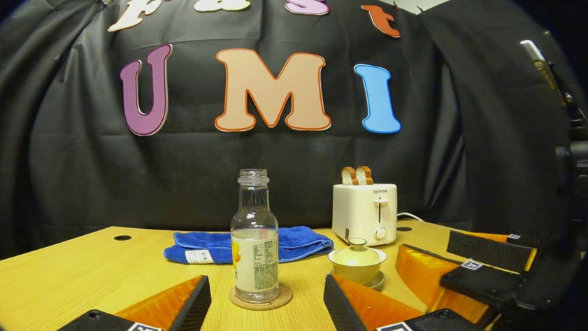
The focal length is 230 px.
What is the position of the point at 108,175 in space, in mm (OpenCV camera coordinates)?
(-640, 28, 583)

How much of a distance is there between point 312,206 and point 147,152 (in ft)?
1.873

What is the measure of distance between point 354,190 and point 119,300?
51.8cm

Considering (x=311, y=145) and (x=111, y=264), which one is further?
(x=311, y=145)

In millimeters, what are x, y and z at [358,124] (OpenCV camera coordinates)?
(217, -158, 719)

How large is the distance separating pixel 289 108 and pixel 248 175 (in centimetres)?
47.8

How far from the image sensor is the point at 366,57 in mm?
747

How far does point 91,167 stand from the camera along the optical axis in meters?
0.570

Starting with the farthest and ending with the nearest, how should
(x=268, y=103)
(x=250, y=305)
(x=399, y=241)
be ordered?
(x=268, y=103), (x=399, y=241), (x=250, y=305)

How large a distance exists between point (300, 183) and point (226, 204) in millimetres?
237

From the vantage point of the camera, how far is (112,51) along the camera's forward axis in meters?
0.598

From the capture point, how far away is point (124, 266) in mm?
300

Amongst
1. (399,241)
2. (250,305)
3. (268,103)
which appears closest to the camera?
(250,305)

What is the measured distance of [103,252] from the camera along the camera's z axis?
1.128ft

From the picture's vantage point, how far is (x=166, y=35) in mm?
639

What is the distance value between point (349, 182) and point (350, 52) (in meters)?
0.565

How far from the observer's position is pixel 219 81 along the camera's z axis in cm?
66.1

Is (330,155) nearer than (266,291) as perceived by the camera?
No

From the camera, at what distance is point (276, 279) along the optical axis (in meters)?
0.259

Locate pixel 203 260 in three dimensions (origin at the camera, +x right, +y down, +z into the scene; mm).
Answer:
(-172, 208, 369)

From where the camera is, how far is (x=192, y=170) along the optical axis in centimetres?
63.7

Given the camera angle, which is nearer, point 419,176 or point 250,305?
point 250,305

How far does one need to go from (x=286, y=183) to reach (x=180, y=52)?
0.662 metres
